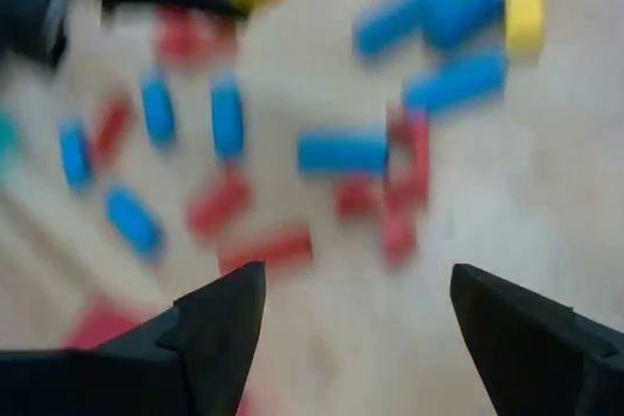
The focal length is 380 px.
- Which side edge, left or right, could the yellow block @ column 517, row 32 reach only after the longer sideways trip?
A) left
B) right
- A
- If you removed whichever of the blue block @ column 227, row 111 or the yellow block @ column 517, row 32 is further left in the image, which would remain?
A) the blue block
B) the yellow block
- B
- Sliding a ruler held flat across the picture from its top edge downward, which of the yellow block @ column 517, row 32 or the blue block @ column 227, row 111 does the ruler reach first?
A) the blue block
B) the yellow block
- B
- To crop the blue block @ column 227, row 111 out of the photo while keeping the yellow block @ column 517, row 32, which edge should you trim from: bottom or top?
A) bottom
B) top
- A
